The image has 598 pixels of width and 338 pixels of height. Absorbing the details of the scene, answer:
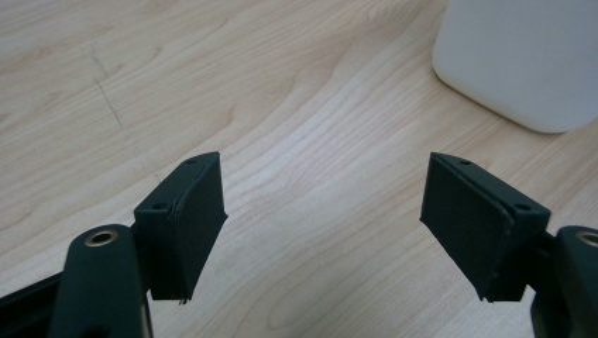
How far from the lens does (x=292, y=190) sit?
175 mm

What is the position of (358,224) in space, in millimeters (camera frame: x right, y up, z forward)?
(32, -29, 163)

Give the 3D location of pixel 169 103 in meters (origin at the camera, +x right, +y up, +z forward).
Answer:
(-0.091, 0.046, 0.215)

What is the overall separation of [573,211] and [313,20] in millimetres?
225

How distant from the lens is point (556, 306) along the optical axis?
6.4cm

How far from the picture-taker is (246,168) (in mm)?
184

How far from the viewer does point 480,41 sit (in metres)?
0.178

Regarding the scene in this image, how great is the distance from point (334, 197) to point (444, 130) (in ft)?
0.283

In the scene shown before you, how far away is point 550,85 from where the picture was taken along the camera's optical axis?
166 mm

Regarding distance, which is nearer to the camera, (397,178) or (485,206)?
(485,206)

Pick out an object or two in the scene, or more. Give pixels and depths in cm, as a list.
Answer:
- white bin (521, 57): 16.8 cm

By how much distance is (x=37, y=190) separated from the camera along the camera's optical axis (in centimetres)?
18.0

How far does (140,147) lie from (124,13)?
0.164 m

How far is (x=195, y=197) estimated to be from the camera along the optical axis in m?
0.083

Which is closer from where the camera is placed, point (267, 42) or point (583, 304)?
point (583, 304)

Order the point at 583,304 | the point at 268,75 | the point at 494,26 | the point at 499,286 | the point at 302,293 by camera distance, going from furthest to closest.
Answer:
the point at 268,75, the point at 494,26, the point at 302,293, the point at 499,286, the point at 583,304

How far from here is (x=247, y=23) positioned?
263 millimetres

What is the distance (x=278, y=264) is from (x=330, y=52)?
16.5cm
